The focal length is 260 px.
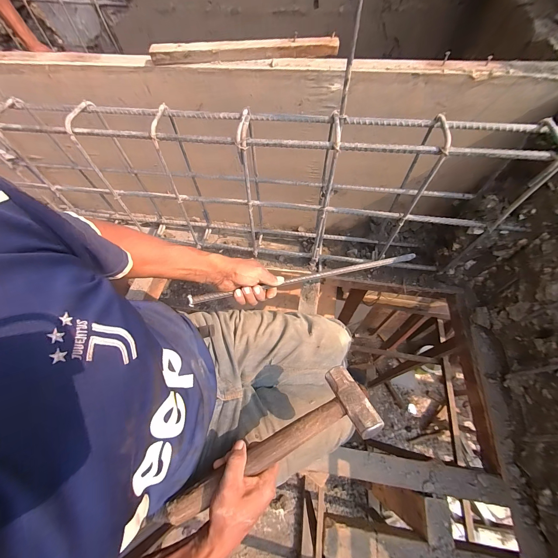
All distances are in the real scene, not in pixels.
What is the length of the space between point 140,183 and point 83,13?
1.020 meters

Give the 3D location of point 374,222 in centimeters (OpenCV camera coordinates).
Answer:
(25.5, -15.2, 69.1)

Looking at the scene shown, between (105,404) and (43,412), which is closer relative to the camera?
(43,412)

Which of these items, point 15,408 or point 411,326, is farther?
point 411,326

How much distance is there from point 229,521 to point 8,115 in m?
0.850

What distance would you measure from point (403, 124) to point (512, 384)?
0.544 metres

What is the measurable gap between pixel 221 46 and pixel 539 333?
807 mm

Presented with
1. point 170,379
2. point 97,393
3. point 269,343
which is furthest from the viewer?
point 269,343

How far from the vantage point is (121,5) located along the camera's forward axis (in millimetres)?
892

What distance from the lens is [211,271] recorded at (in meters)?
0.454

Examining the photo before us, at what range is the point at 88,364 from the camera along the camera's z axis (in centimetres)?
20.2

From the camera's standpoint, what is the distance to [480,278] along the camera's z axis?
0.642 m

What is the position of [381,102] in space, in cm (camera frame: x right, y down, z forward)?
(19.4, -33.3, 48.9)

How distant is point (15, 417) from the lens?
154mm

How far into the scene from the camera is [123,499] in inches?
9.02

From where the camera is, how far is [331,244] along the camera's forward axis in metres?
0.762

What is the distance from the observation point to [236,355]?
520 mm

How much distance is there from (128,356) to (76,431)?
0.065m

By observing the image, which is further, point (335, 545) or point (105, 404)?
point (335, 545)

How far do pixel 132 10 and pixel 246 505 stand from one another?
1420mm

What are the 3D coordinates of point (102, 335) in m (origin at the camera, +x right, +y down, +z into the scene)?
(-0.150, 0.048, 0.219)

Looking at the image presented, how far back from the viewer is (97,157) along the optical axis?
0.683 metres

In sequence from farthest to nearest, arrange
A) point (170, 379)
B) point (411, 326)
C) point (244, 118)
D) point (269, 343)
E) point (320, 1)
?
point (411, 326), point (320, 1), point (269, 343), point (244, 118), point (170, 379)
